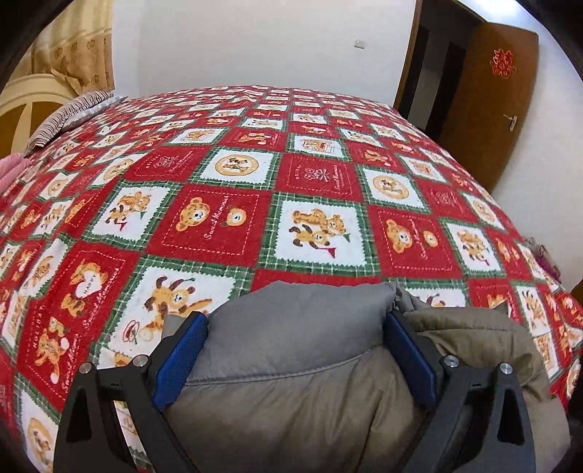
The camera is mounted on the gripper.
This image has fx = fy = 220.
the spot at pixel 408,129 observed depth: 51 centimetres.
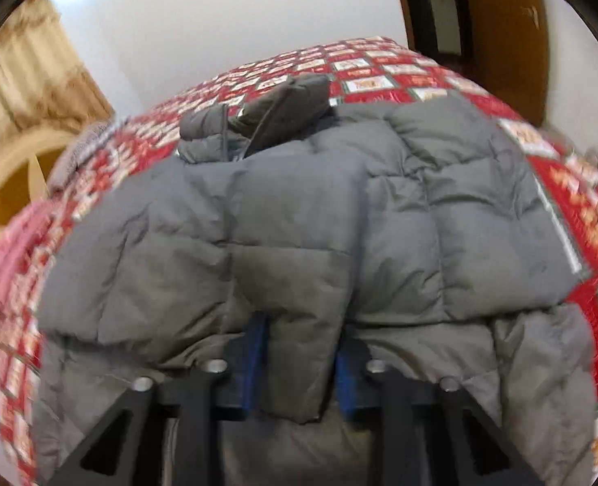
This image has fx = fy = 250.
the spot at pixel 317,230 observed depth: 10 centimetres.
